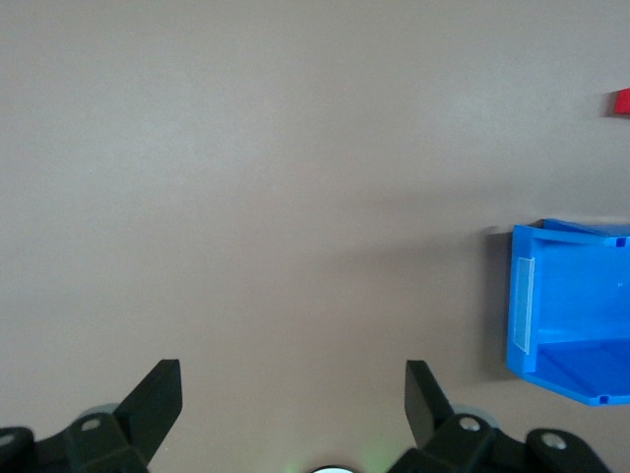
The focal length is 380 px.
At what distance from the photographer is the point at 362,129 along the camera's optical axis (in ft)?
1.933

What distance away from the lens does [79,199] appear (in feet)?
1.961

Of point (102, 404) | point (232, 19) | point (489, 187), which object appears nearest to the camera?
point (232, 19)

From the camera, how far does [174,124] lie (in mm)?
581

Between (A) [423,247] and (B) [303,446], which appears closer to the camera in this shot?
(A) [423,247]

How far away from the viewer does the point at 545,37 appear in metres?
0.571

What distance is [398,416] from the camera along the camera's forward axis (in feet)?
2.243

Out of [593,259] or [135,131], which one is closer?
[135,131]

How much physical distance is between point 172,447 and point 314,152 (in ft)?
1.903

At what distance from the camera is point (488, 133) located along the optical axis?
595mm

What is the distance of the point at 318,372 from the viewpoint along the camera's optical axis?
0.663 meters

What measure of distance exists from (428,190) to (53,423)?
76.2cm

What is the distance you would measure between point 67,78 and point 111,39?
0.291ft

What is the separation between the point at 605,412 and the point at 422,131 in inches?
24.09

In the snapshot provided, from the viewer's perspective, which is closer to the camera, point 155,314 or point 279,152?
point 279,152

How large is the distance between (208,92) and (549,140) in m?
0.537

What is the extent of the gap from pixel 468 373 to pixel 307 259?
351mm

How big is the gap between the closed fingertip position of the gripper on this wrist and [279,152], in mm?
475

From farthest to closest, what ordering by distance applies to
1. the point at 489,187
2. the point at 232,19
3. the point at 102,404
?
1. the point at 102,404
2. the point at 489,187
3. the point at 232,19

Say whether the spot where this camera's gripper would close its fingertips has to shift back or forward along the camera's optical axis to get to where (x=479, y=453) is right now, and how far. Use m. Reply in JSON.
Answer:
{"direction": "back", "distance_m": 0.070}

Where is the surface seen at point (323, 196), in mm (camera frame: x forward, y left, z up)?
(607, -9, 70)

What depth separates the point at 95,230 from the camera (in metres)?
0.607

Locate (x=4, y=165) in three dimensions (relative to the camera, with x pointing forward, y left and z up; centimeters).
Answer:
(58.5, 48.5, 11.7)

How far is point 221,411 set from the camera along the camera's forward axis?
67.2 centimetres

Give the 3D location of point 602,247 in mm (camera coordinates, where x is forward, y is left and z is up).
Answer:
(630, -475, -12)

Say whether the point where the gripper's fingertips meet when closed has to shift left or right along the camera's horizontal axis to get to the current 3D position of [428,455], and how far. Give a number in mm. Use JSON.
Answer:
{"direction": "right", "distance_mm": 36}

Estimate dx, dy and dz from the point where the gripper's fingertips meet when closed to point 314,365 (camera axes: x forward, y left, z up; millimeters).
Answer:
(496, -4, -153)
